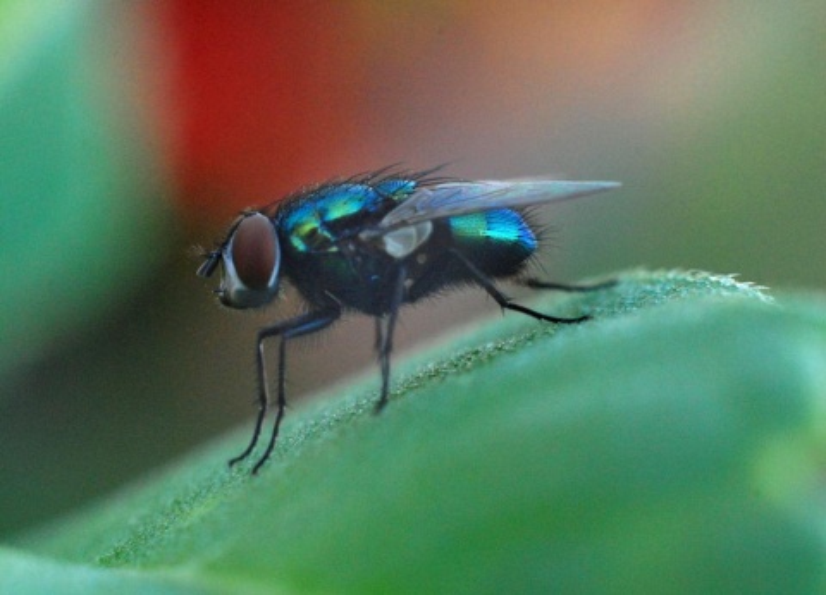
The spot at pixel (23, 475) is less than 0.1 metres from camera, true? Yes.
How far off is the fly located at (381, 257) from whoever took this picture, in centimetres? 5.0 centimetres.
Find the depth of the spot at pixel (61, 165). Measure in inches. 2.4 inches.
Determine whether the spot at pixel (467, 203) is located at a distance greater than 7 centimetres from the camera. No.
